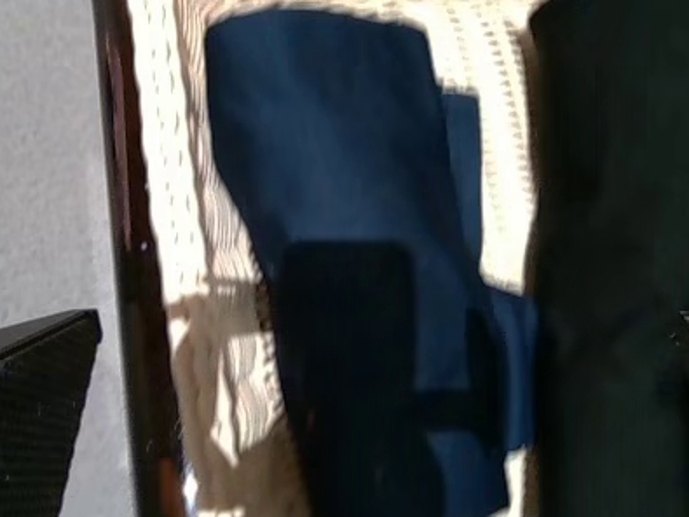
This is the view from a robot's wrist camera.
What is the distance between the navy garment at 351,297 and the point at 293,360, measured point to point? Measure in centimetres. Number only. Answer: 3.4
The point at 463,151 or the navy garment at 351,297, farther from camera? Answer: point at 463,151
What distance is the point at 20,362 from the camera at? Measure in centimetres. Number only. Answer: 8.5
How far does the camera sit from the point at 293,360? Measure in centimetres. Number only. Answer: 26.3
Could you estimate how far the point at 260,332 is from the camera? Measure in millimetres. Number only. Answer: 274
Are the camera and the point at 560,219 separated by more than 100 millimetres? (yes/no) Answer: Yes
